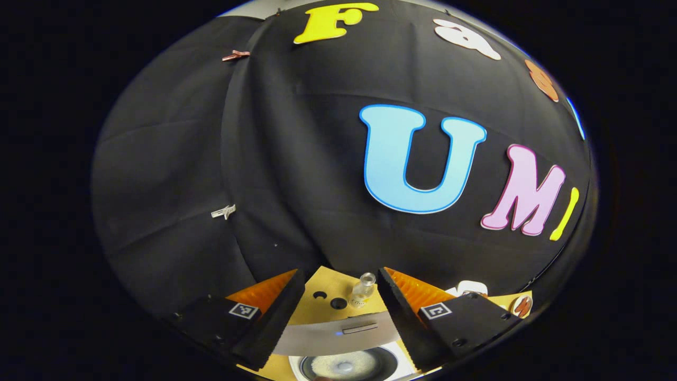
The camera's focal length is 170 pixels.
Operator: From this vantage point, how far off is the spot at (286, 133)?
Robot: 45.0cm
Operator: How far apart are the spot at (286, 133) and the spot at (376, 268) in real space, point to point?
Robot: 58.5cm
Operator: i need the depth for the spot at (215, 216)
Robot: 50.7cm
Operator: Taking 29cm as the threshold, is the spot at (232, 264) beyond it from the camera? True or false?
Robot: True
